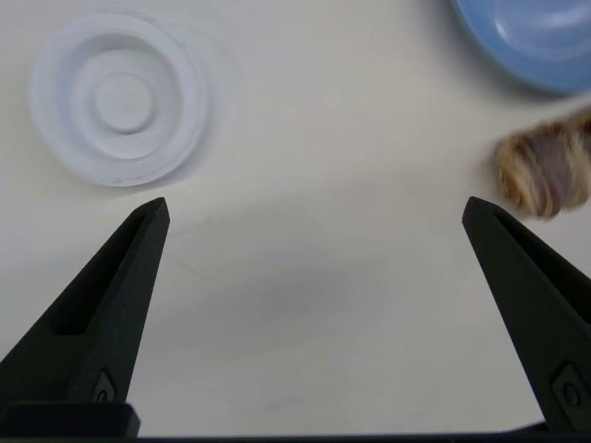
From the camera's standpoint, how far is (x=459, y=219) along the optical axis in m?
0.312

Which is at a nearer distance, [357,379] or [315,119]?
[315,119]

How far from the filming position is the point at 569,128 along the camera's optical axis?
0.284 meters

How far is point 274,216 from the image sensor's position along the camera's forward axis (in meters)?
0.294

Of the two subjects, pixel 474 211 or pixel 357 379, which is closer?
pixel 474 211

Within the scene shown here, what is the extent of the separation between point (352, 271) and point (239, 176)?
0.365 feet

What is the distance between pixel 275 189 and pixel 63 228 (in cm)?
15.2

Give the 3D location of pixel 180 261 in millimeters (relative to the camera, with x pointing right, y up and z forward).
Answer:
(-84, -30, 289)

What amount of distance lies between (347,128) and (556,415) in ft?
0.780

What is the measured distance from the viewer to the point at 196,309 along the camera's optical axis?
294mm

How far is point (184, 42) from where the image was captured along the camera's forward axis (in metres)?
0.272

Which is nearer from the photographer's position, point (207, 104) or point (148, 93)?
point (148, 93)

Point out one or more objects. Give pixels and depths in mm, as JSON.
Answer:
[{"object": "plate", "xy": [556, 37], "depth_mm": 300}, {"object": "bread", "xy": [587, 150], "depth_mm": 273}]

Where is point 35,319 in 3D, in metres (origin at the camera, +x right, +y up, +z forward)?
(-0.186, -0.070, 0.279)

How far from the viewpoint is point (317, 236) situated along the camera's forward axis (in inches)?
11.79

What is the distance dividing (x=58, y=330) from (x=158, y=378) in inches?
9.83

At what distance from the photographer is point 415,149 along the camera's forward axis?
30.1 cm

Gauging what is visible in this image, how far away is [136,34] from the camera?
23.7cm
